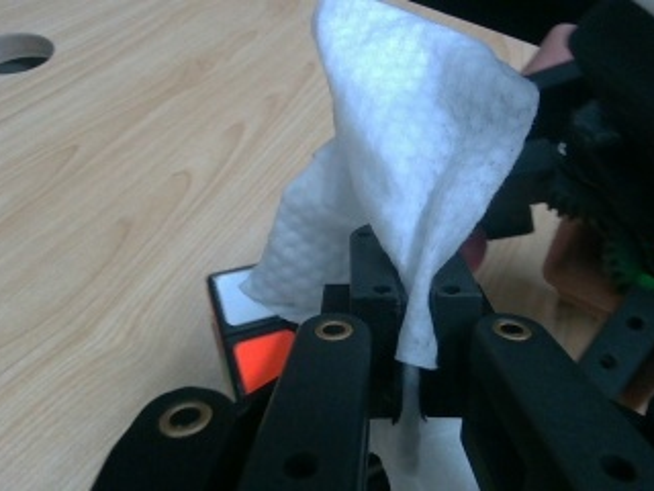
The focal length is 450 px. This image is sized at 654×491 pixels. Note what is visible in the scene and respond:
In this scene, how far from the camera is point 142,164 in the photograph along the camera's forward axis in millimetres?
252

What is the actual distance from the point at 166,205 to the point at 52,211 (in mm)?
55

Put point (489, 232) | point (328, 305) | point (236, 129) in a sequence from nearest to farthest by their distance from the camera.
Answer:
1. point (328, 305)
2. point (489, 232)
3. point (236, 129)

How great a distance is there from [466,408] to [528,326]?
0.060ft

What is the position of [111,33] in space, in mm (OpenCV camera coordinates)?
(-155, -152, 328)

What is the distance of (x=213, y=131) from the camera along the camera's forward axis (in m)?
0.271

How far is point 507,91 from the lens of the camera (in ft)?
0.274

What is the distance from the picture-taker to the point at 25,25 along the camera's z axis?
1.076 ft

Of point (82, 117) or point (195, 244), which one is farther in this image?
point (82, 117)

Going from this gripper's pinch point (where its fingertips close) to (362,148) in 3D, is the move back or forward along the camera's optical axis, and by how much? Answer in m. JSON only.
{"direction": "back", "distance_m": 0.018}

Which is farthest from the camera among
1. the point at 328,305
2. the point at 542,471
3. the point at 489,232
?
the point at 489,232

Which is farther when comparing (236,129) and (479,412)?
(236,129)

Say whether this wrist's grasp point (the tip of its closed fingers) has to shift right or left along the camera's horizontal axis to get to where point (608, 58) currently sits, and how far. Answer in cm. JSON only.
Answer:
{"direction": "right", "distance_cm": 2.9}

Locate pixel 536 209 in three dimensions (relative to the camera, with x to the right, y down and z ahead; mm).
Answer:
(120, -20, 247)

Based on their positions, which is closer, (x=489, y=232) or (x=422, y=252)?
(x=422, y=252)

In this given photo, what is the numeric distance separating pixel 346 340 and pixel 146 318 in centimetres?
15.2

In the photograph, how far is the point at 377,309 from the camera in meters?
0.081

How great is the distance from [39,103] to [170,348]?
0.626 feet

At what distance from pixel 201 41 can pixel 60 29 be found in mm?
99

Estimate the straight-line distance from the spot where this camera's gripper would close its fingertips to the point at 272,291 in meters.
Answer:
0.041

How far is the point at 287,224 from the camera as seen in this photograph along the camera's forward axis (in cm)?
13.1

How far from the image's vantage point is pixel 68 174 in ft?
0.804

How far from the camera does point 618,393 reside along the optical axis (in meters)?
0.089

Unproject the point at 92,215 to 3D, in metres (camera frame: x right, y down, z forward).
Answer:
(-0.117, -0.015, 0.229)

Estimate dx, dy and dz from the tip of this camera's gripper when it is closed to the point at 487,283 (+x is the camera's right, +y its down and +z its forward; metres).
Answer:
(0.063, 0.011, 0.103)

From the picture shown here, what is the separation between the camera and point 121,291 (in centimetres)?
20.4

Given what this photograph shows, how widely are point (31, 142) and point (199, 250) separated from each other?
126 millimetres
